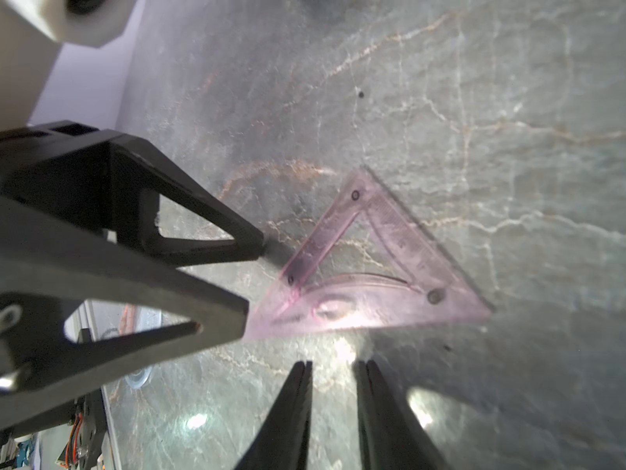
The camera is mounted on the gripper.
**Question:** Using depth, how far is the point at x=337, y=328 from the point at x=277, y=104, in mm? Number only.
**Answer:** 127

**Question:** How far does the camera sit from the point at x=453, y=358, in mm? Number only.
**Answer:** 81

**Question:** How far is the point at x=453, y=358 from the point at x=442, y=325, in mm? Number only.
**Answer:** 10

